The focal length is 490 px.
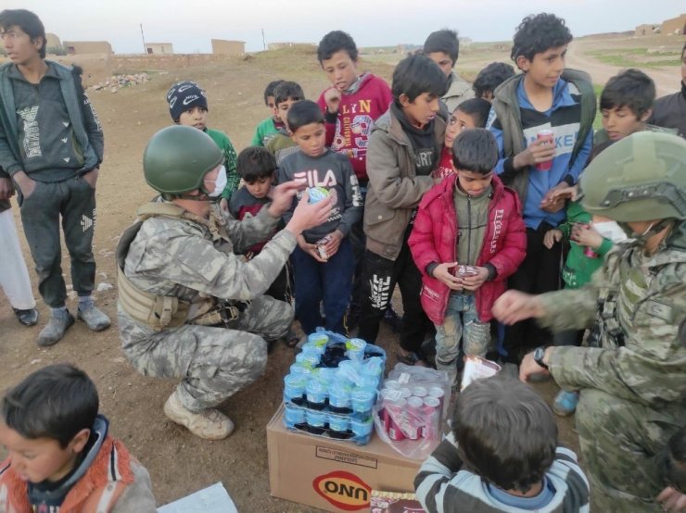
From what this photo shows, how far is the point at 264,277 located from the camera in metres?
3.03

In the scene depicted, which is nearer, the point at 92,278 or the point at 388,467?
the point at 388,467

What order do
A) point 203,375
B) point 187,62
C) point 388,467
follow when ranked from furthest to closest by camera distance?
point 187,62 → point 203,375 → point 388,467

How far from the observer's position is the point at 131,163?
11859 mm

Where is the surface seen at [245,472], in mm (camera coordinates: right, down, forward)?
(-636, 1407, 3201)

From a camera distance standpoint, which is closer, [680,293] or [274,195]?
[680,293]

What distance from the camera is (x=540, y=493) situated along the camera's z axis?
1657 mm

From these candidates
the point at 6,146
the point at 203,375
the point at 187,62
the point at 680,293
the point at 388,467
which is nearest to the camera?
the point at 680,293

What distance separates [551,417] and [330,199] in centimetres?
206

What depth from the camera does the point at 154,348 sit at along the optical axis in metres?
3.26

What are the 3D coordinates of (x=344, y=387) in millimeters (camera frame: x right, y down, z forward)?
(8, 742, 2787)

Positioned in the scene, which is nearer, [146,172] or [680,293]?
[680,293]

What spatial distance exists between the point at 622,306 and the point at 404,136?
6.06 ft

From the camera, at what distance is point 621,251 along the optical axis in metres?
2.43

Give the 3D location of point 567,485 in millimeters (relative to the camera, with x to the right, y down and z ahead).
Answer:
(768, 784, 1683)

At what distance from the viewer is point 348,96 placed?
4.43m

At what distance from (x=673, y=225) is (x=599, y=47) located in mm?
58110

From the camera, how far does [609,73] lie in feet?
81.0

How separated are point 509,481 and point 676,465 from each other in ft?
3.11

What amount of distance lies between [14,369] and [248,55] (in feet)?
86.3

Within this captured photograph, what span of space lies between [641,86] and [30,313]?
5661 millimetres

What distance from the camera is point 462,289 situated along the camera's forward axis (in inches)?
135

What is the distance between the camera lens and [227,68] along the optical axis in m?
21.3
